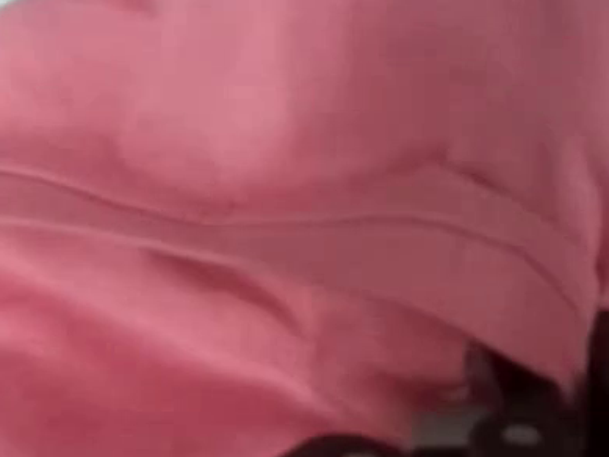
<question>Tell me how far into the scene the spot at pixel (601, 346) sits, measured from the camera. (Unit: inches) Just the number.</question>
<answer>5.9</answer>
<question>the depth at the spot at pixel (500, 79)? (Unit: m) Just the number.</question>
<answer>0.147</answer>
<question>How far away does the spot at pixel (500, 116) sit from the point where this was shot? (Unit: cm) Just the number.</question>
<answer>14.7</answer>
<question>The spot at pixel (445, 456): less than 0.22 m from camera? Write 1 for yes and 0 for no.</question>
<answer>1</answer>
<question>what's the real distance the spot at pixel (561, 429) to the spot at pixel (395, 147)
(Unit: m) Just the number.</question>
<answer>0.042</answer>
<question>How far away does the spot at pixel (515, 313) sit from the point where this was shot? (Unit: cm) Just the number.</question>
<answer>13.9</answer>
